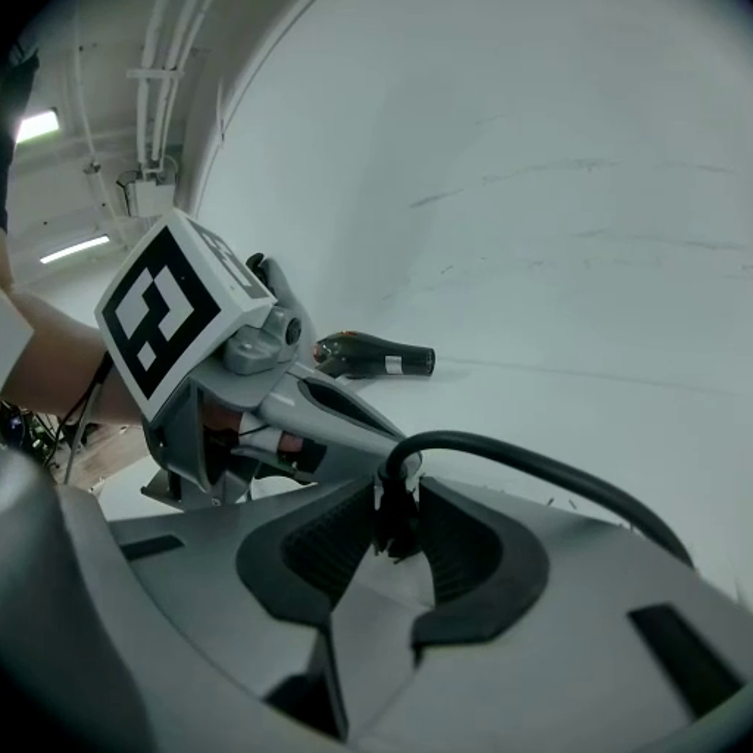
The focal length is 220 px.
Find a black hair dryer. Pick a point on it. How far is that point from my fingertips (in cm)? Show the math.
Where the fingertips would meet: pixel (390, 477), depth ≈ 10.7 cm
Black hair dryer: pixel (375, 356), depth ≈ 36.5 cm
Ahead = object depth − fingertip depth = 36.5 − 10.7 = 25.8 cm
Right of the fingertips ≈ -4.0 cm
Down from the fingertips ≈ -7.9 cm
Straight-line distance = √(ahead² + right² + down²) = √(25.8² + (-4.0)² + (-7.9)²) = 27.3 cm
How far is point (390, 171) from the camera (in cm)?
35.0
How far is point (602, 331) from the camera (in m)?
0.26
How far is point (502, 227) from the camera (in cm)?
29.0
